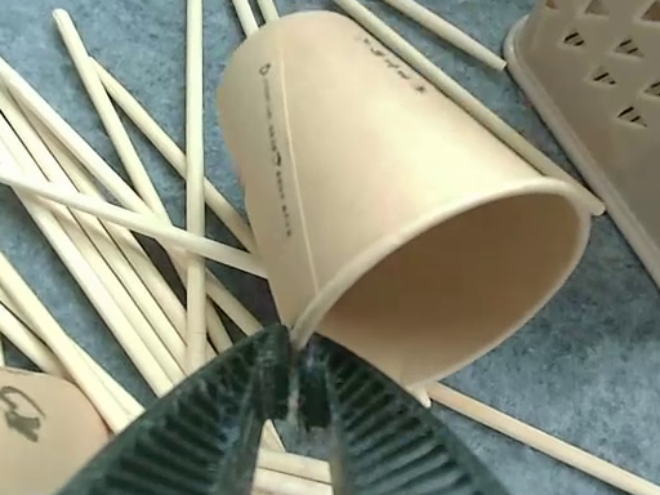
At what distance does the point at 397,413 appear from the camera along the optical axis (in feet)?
0.313

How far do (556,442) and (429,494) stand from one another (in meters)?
0.120

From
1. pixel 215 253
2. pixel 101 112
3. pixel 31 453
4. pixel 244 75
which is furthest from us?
pixel 101 112

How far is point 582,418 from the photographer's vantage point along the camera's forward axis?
0.189 metres

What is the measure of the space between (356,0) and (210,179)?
3.71 inches

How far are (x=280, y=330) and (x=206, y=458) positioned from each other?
0.112 ft

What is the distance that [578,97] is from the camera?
0.199m

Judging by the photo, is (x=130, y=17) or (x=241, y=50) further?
(x=130, y=17)

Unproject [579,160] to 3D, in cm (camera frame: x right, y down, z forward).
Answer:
(9.0, -3.1, 20.9)

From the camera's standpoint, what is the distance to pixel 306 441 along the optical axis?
182mm

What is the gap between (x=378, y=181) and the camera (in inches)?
4.20

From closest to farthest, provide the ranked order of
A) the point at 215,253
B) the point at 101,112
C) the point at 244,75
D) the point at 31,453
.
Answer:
the point at 31,453
the point at 244,75
the point at 215,253
the point at 101,112

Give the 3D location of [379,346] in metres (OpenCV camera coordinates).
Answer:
(0.013, 0.027, 0.158)

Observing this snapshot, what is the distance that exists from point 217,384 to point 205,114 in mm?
134

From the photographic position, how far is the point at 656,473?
0.606 ft

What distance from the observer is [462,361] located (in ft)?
0.502

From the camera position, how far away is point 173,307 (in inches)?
7.27

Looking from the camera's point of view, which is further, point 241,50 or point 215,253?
point 215,253

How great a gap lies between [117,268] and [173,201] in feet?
0.098

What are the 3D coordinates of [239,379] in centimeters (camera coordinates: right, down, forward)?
(-1.6, 2.4, 10.4)

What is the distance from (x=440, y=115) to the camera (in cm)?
11.9

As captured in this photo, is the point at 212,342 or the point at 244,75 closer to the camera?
the point at 244,75

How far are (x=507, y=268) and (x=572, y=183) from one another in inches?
3.05
